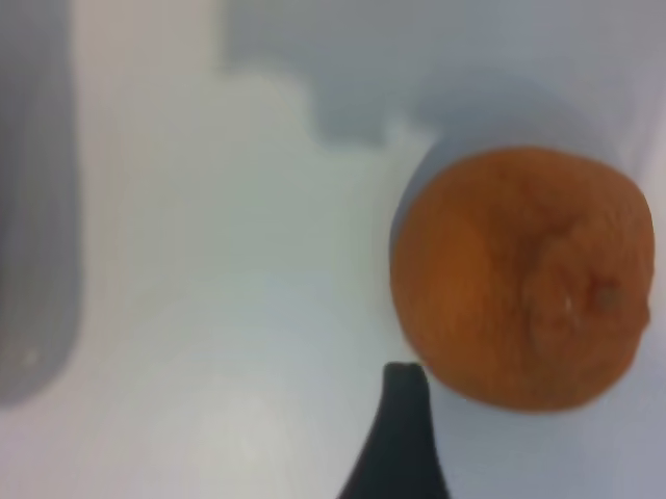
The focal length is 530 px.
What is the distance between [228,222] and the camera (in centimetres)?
20.6

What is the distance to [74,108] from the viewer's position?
0.194 meters

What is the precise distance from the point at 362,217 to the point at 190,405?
103mm

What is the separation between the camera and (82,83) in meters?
0.192

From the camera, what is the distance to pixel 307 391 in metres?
0.223

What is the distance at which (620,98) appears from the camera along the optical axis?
8.28 inches

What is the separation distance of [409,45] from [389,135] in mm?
34

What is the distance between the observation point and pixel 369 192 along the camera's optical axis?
0.685 feet

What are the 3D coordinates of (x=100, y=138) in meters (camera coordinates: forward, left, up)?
(0.196, 0.086, 0.036)

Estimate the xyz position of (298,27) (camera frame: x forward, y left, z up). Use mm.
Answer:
(196, 14, 77)

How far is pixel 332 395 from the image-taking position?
0.734 feet

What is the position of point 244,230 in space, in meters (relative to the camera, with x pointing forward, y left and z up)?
(0.207, 0.036, 0.003)

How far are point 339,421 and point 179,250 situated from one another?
9.7 cm

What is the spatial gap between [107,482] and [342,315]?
0.380 feet

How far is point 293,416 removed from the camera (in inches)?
8.82

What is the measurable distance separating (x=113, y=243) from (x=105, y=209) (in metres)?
0.013

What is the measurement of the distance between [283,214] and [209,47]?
6.6cm

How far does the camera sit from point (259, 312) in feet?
0.701
